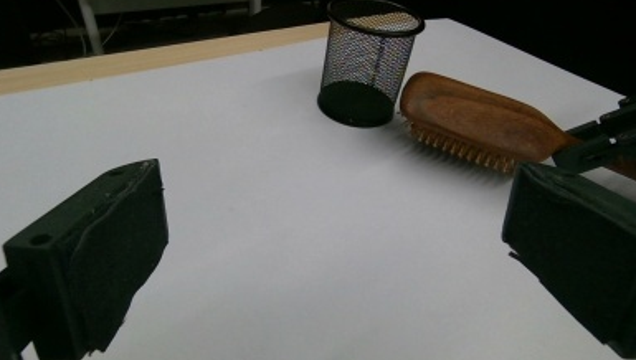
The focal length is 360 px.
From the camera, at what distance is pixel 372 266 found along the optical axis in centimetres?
24.3

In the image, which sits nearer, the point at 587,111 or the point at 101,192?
the point at 101,192

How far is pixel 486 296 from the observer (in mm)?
237

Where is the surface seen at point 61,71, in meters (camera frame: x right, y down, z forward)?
(-0.288, -0.122, 0.393)

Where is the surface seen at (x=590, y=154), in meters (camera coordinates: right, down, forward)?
(0.218, -0.021, 0.288)

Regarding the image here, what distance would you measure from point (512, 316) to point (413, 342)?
72 mm

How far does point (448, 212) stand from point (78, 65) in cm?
43.6

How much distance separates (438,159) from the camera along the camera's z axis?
0.340 m

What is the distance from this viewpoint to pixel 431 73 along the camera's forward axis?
1.079ft

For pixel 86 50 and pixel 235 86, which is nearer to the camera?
pixel 235 86

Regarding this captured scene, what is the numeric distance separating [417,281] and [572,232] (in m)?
0.175

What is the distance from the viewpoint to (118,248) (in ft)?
0.234

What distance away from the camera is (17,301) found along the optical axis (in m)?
0.056

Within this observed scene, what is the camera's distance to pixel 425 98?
1.017ft

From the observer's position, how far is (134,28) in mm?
1871

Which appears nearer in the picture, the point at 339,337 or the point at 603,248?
the point at 603,248

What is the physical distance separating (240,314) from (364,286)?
79 mm

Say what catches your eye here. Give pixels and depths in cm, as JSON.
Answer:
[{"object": "cup", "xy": [367, 58], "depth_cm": 31.2}, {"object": "brush", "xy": [479, 121], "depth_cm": 29.7}]
